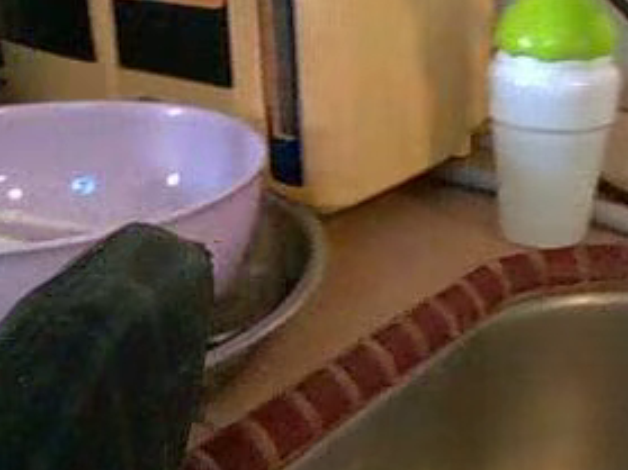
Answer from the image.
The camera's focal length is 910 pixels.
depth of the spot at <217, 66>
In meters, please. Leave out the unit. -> 0.360
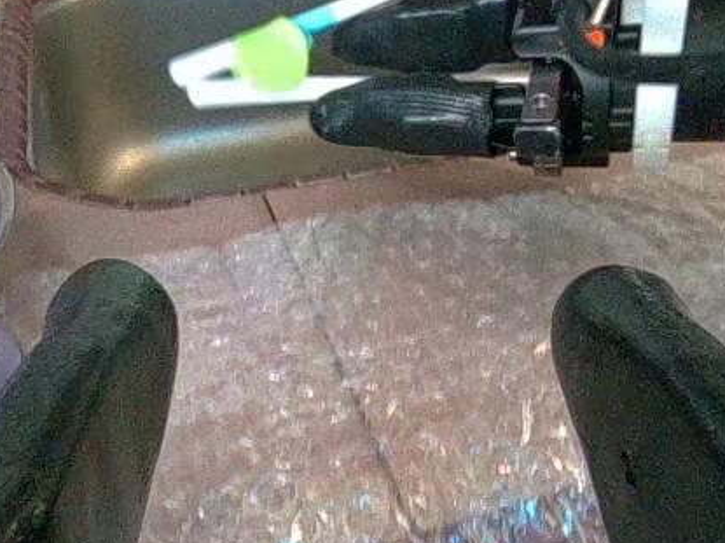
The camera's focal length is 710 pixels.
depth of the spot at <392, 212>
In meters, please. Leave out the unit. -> 0.238
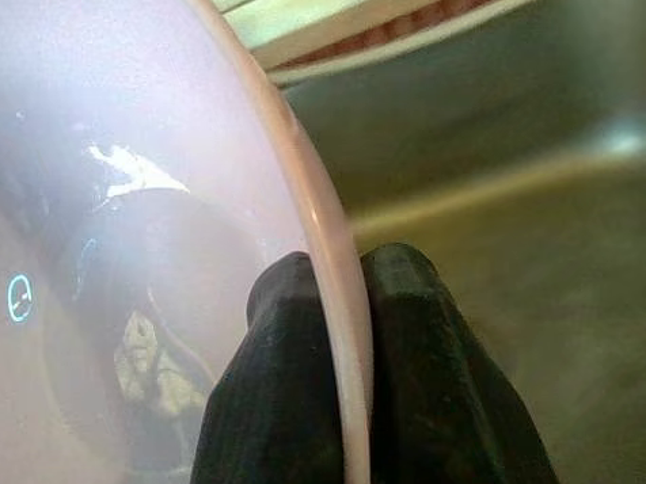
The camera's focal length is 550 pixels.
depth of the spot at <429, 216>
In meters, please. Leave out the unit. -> 0.415
